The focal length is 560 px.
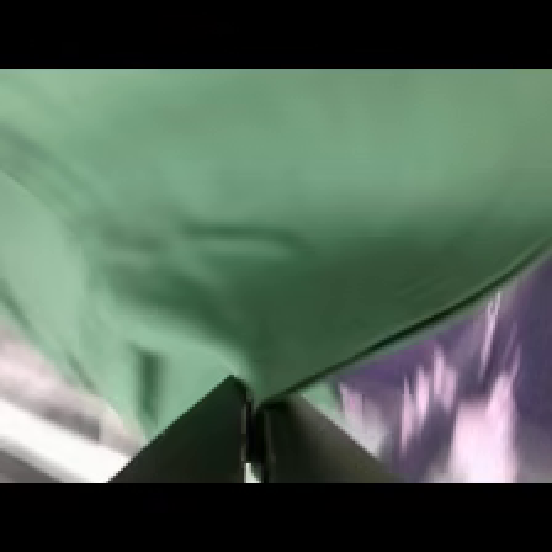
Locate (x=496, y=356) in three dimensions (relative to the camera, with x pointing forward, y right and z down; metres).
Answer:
(0.224, 0.101, 0.020)

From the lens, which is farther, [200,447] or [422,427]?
[422,427]

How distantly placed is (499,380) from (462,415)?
0.084 ft

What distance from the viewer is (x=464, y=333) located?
0.23 meters

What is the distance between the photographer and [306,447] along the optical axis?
0.364 ft

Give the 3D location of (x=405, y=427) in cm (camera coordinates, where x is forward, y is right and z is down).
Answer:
(26.4, 7.7, 5.7)

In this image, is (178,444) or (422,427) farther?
(422,427)

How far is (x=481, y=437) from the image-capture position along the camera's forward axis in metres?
0.24

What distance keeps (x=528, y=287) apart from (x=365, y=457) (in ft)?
0.43

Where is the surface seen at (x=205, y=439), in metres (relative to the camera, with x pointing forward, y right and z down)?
(0.113, -0.007, 0.027)

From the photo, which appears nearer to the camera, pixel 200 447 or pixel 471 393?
pixel 200 447

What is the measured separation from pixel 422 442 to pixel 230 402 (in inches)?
6.24

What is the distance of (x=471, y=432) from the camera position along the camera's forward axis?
24.5cm

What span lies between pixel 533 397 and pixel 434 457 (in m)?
0.06

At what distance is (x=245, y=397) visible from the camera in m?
0.14

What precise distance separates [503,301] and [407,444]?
88 mm

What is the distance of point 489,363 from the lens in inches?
8.96

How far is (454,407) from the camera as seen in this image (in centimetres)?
24.5

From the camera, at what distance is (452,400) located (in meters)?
0.24

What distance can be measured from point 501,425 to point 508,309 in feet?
0.17

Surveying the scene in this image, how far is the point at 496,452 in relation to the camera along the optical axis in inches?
9.46
